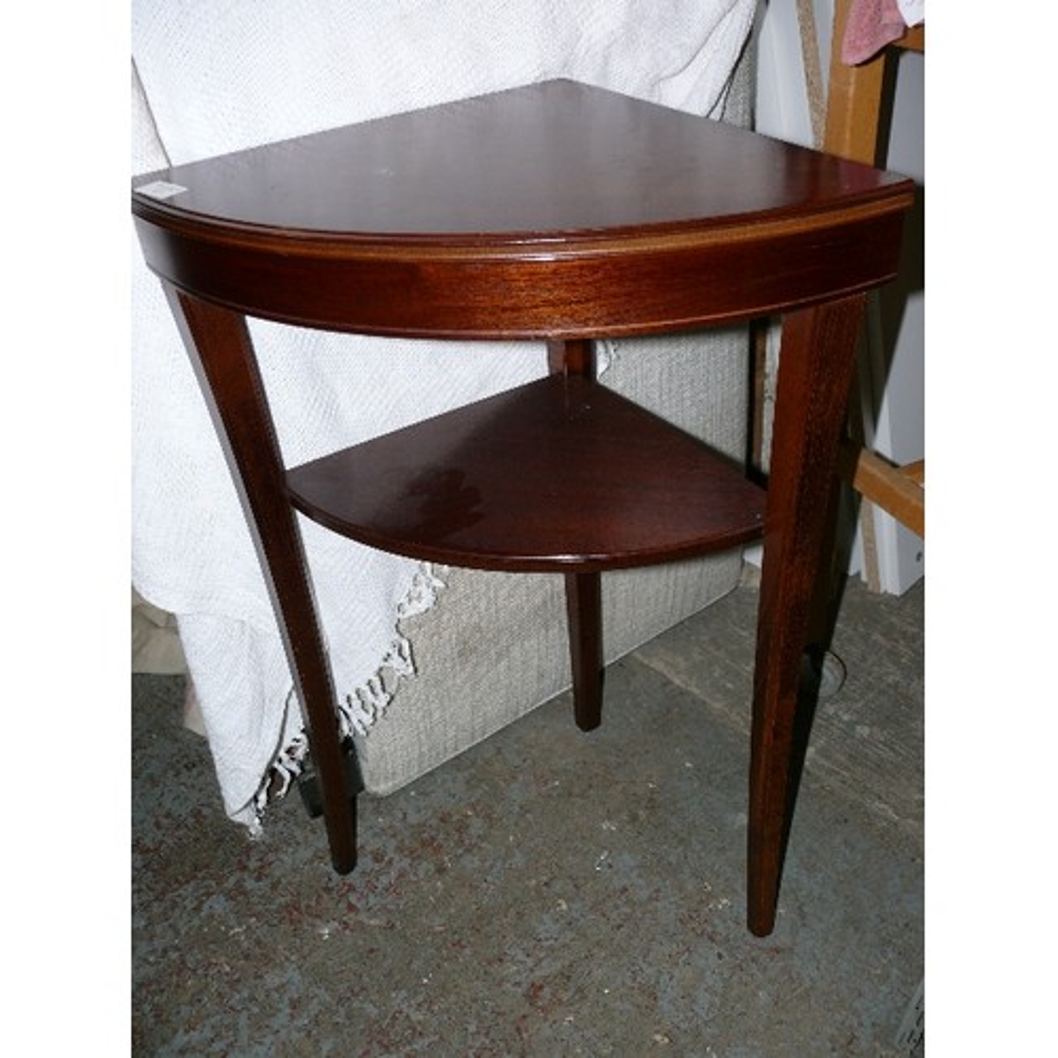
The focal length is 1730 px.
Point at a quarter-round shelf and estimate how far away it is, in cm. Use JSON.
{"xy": [534, 485], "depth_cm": 152.9}
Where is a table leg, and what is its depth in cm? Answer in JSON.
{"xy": [792, 568], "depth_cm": 140.9}
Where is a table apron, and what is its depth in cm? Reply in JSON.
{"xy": [530, 282], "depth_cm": 119.2}
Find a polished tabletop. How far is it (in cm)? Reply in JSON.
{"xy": [515, 176], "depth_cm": 132.8}
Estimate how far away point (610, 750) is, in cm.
192.3
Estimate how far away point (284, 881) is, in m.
1.780
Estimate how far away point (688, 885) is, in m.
1.735
